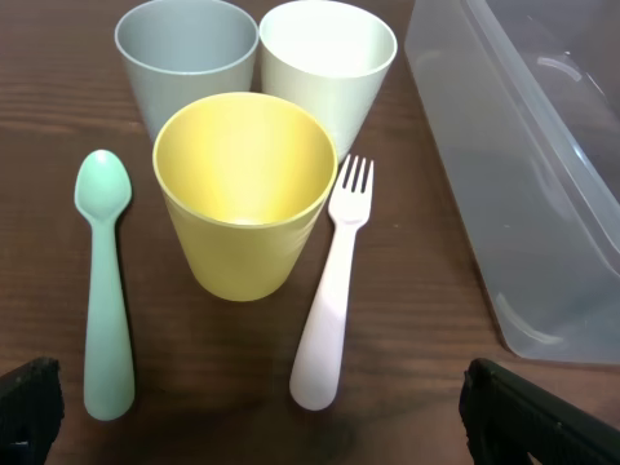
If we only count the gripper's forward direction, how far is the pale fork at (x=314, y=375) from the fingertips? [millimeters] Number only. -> 78
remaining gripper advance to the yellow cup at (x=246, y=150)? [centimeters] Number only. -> 13.4
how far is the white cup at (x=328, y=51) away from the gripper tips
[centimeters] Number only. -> 22.6
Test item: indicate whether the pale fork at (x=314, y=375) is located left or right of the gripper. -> right
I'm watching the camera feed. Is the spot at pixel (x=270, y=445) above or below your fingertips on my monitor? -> below
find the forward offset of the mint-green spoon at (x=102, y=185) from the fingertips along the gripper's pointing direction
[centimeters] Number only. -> 16.6
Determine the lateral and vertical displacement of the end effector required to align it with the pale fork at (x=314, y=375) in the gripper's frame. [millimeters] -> right 29 and down 76
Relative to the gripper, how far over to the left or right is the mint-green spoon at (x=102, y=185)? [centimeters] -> left 9.1
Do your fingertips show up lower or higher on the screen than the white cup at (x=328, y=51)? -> lower
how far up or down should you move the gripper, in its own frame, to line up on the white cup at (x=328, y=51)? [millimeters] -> up 60
